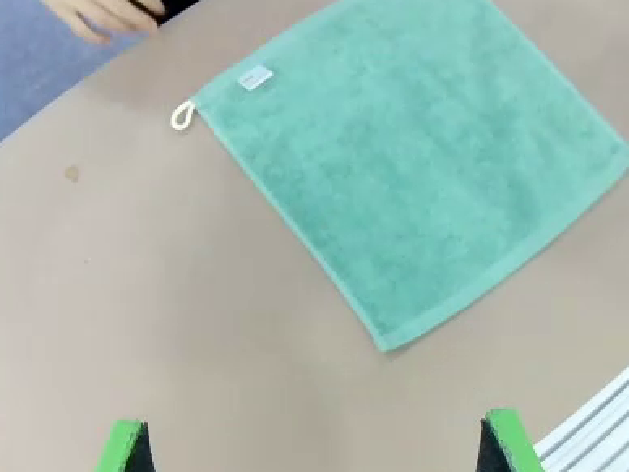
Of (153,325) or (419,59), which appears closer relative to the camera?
(153,325)

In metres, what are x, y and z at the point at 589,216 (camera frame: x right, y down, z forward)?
(0.275, -0.022, 0.545)

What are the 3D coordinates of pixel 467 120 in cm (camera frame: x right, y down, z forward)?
(15.6, -11.9, 58.2)

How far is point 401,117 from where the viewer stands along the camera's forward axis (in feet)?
1.932

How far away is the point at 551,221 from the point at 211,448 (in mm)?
393

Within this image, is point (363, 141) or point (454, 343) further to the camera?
point (363, 141)

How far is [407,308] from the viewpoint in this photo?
21.11 inches

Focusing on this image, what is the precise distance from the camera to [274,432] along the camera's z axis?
51.5 centimetres

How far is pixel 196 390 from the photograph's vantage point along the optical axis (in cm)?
53.2

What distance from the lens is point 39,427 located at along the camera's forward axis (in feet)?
1.749

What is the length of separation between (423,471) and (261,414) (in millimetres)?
157

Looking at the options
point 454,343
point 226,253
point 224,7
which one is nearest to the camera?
point 454,343

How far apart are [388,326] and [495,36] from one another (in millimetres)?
341

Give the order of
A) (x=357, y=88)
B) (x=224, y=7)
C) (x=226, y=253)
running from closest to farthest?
1. (x=226, y=253)
2. (x=357, y=88)
3. (x=224, y=7)

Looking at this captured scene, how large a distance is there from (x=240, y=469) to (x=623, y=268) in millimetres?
418

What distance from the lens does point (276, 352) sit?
1.757 feet

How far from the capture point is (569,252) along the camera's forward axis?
1.763 feet

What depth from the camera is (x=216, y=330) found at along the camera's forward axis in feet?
1.792

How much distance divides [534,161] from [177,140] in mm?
369

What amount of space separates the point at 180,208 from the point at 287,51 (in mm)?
207

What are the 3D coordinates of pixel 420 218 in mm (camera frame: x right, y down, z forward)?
(102, -18, 559)

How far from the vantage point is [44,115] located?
24.97 inches
